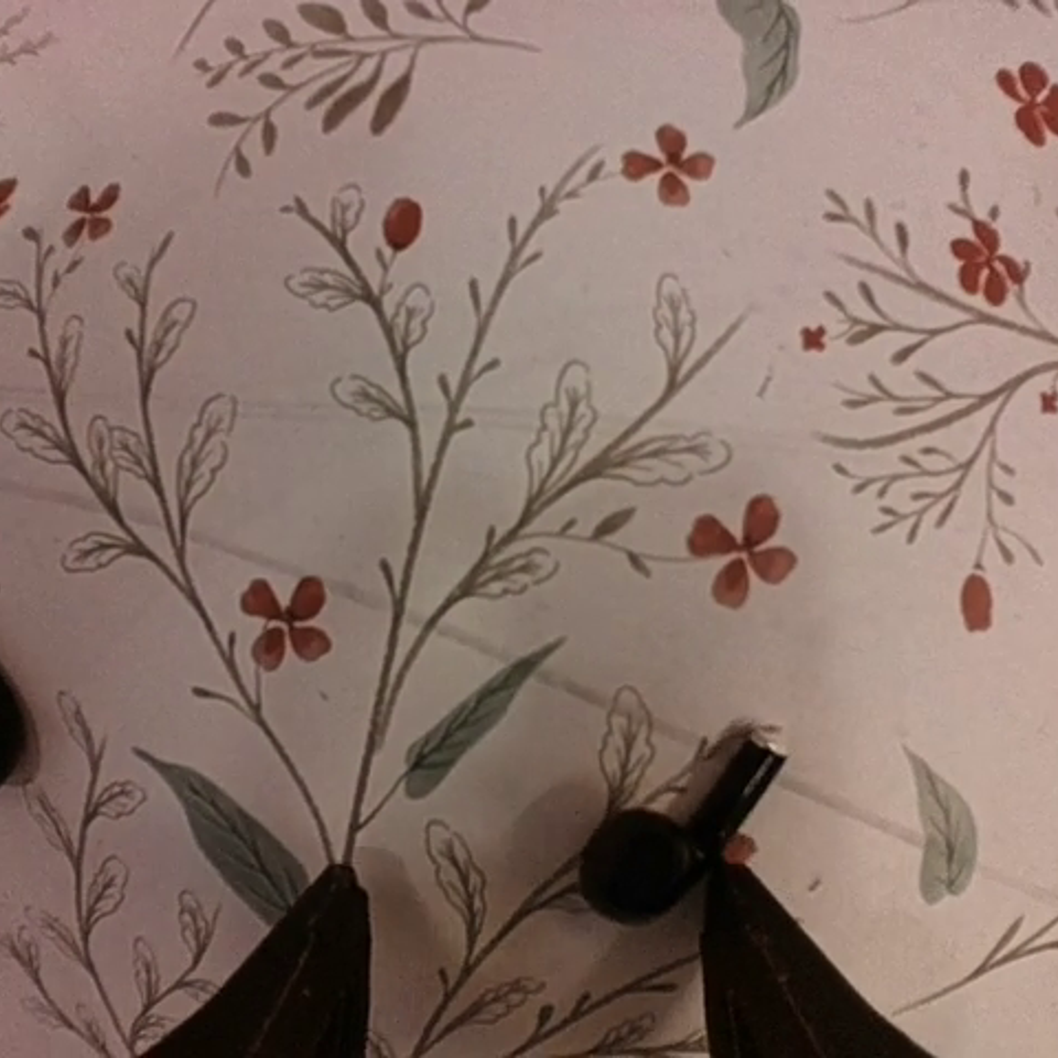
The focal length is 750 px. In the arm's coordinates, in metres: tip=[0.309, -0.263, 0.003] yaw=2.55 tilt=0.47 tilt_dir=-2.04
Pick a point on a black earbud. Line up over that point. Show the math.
Black earbud: pixel (644, 858)
Going straight down, the gripper lands at: (537, 890)
Offset right in the image ~ 0.014 m
Offset up in the image ~ 0.007 m
Image right, in the arm's axes = (cos(yaw), sin(yaw)) = (cos(2.55), sin(2.55)) = (-0.830, 0.558)
Image up, in the arm's axes = (-sin(yaw), cos(yaw)) = (-0.558, -0.830)
Move = offset right * image right + offset up * image up = 0.014 * (-0.830, 0.558) + 0.007 * (-0.558, -0.830) = (-0.016, 0.002) m
Goal = tip + move = (0.309, -0.263) + (-0.016, 0.002) = (0.293, -0.261) m
Length of the move = sqrt((-0.016)**2 + 0.002**2) = 0.016 m
Already lined up (within 0.02 m)? 0.016 < 0.02, so yes
